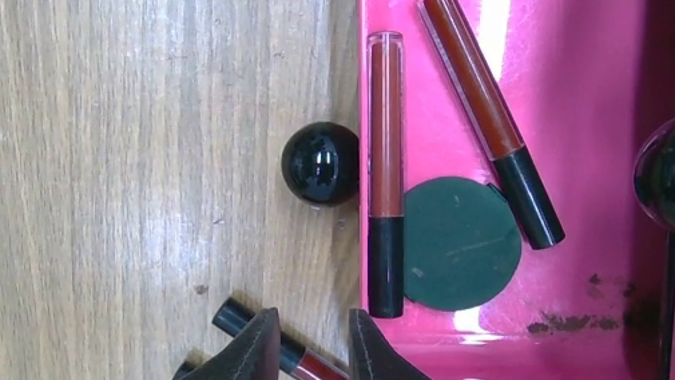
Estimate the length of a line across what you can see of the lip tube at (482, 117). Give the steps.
Actual size ≈ 1.4 cm
Endpoints: (470, 124), (506, 107)
Size in the image = sqrt((506 - 470)^2 + (124 - 107)^2) = 40 px
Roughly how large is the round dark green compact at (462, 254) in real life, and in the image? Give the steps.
Actual size ≈ 5.0 cm
Endpoints: (462, 178), (462, 308)
Size in the image = 308 - 178 = 130 px
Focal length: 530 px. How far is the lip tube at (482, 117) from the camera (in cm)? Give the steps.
Depth = focal length * actual size / size in the image = 530 * 1.4 / 40 = 18.6 cm
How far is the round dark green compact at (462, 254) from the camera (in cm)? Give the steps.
Depth = focal length * actual size / size in the image = 530 * 5.0 / 130 = 20.4 cm
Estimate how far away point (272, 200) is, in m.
0.21
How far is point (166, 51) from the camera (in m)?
0.20
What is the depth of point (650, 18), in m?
0.19
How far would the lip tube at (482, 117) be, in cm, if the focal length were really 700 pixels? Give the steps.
Depth = focal length * actual size / size in the image = 700 * 1.4 / 40 = 24.5 cm
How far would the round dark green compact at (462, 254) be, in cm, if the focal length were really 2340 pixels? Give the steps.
Depth = focal length * actual size / size in the image = 2340 * 5.0 / 130 = 90.0 cm
